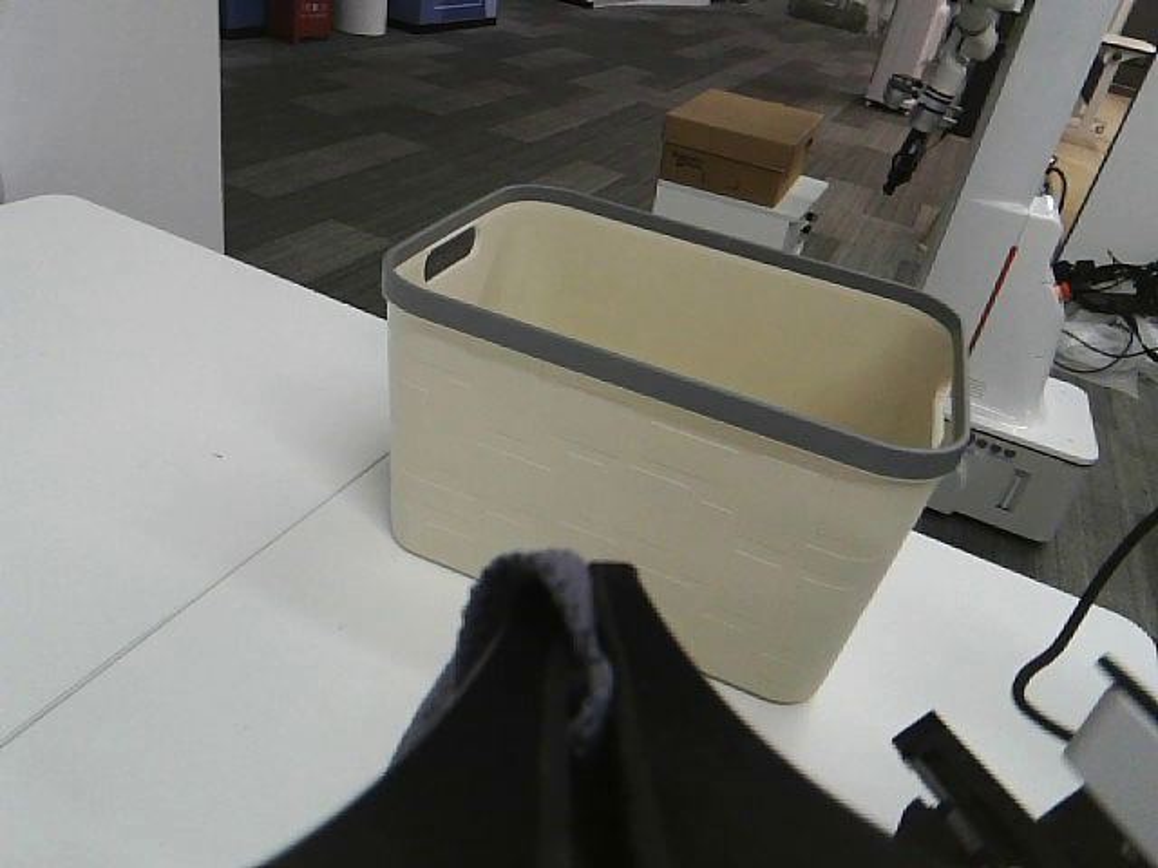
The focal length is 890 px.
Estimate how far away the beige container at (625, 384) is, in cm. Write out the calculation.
Physical span ≈ 32.1 cm
Edge pixels: (390, 309), (910, 523)
Span in the image = √((910 − 390)² + (523 − 309)²) = 562 px
Depth = focal length × physical span ÷ span in the image = 890 × 32.1 ÷ 562 = 50.8 cm
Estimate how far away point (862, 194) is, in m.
4.002
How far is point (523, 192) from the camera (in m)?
0.710
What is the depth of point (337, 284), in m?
2.555
